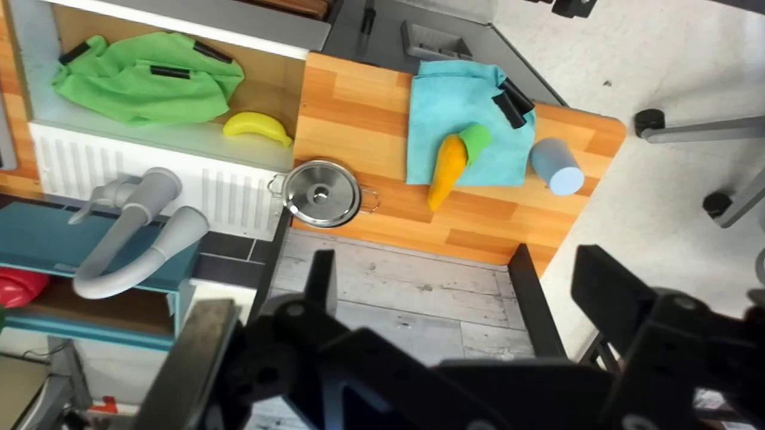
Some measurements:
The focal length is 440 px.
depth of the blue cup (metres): 0.500
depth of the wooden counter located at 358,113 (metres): 0.522
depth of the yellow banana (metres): 0.611
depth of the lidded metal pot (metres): 0.555
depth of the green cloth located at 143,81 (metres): 0.596
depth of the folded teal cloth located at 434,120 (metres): 0.518
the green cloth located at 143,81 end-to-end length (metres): 0.265
